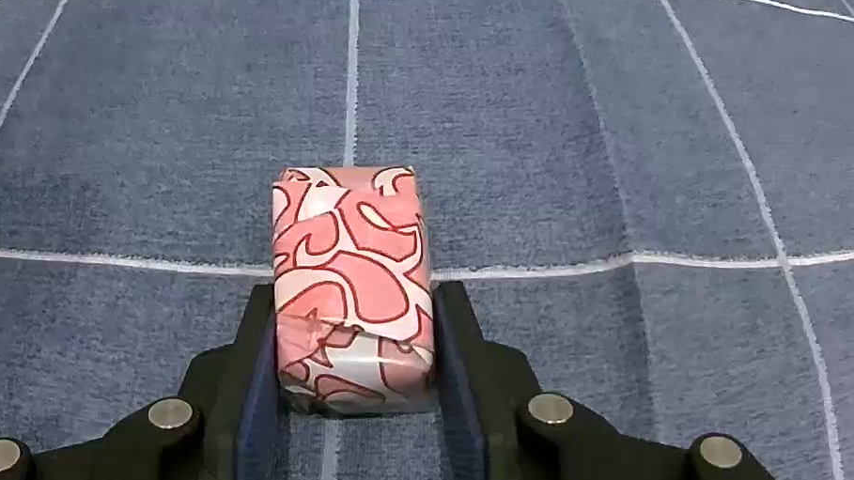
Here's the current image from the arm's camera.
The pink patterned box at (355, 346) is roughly 2.9 centimetres across.
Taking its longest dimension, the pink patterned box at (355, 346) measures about 5.1 centimetres.
